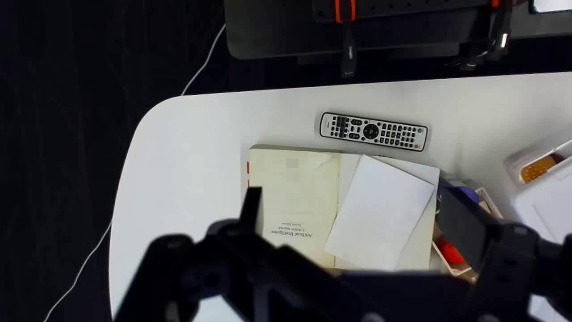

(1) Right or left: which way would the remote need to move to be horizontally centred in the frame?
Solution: Left.
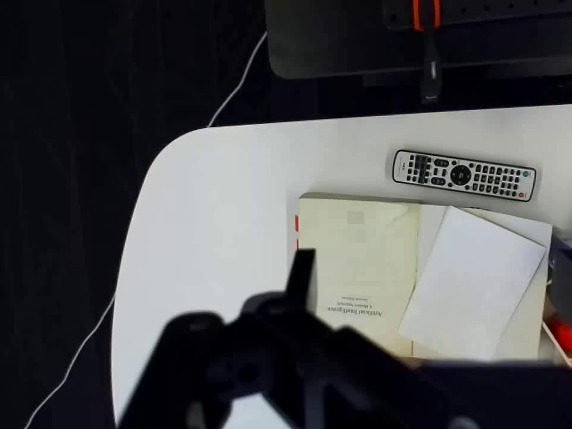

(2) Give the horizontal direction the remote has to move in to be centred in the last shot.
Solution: Left.
